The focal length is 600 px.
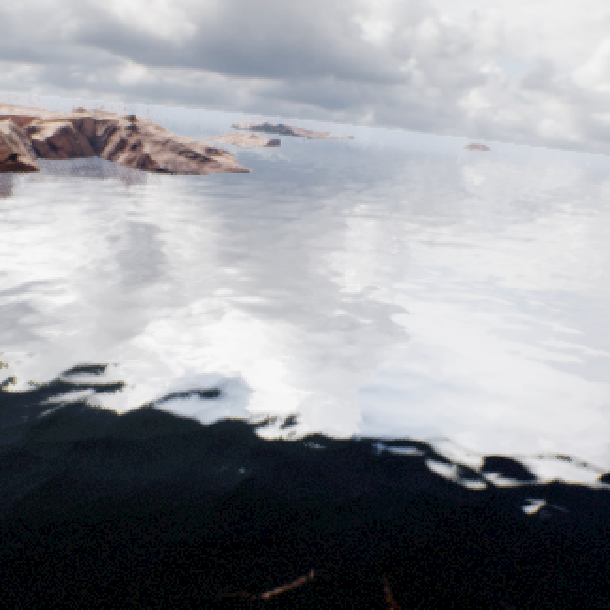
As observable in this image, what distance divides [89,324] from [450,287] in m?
42.3

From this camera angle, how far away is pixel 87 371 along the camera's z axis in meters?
42.1

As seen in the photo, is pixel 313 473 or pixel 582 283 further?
pixel 582 283

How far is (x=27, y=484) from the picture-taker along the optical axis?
30.1m

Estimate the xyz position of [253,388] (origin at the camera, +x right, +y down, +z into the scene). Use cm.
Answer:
(-373, 591, 4264)

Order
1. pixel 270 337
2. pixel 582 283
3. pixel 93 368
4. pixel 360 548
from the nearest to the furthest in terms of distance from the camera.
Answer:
pixel 360 548 → pixel 93 368 → pixel 270 337 → pixel 582 283

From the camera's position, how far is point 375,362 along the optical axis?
162 feet

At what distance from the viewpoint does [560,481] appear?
3643 centimetres

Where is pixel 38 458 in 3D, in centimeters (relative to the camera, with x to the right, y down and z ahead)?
(-1443, 829, 3219)

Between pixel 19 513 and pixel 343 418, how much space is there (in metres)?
20.1

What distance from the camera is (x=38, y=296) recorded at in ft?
179

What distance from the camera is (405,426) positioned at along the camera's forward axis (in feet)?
132

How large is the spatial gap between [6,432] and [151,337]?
16.1 metres

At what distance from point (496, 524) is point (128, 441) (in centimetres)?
2052

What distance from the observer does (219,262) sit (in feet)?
235

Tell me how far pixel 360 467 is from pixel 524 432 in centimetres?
1314

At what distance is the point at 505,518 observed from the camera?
32434mm

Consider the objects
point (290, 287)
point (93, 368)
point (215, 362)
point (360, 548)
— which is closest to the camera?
point (360, 548)

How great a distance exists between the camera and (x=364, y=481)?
34.0 m

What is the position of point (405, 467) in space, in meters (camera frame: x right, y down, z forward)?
(5.79, 9.46, 35.68)

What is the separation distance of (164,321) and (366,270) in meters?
31.1

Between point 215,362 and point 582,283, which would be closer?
point 215,362
